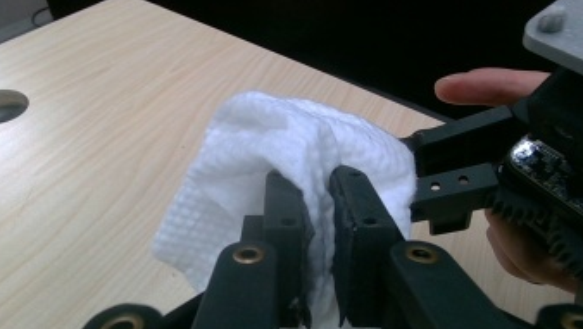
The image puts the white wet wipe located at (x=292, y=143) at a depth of 10 cm.
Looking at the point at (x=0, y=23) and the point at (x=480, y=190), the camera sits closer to the point at (x=480, y=190).
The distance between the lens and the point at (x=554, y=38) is 9 cm.
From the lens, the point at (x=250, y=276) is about 6 cm away.
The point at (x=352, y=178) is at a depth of 10 cm.
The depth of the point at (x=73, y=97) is 35 cm.
